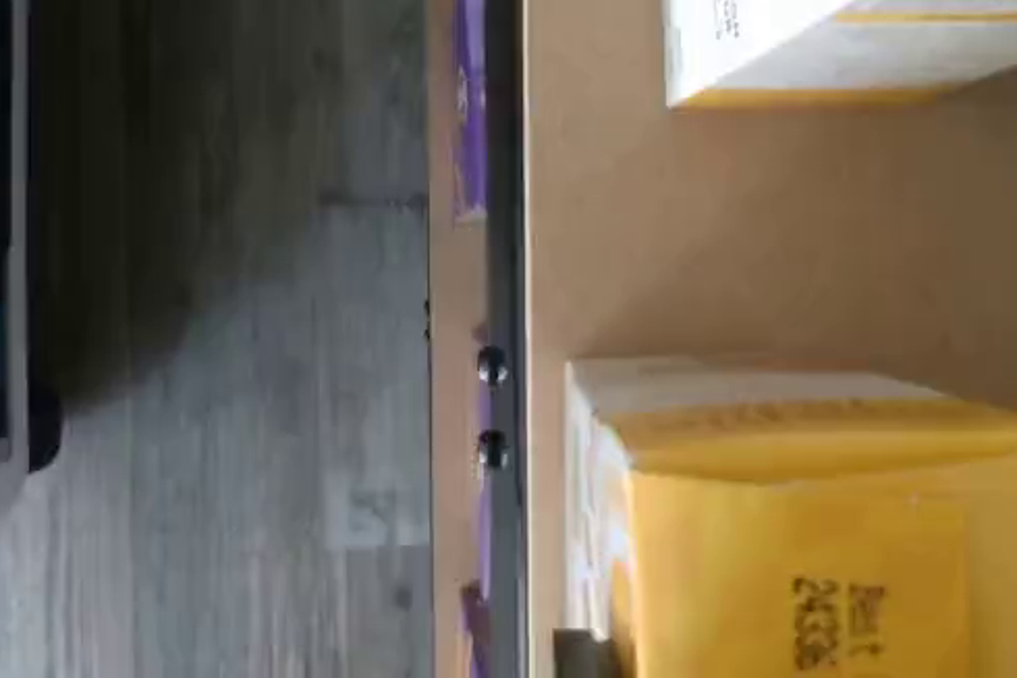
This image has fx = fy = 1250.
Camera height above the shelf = 254 millimetres
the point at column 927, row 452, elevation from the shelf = 127 millimetres
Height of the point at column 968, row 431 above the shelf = 126 millimetres
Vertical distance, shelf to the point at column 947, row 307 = 0 millimetres
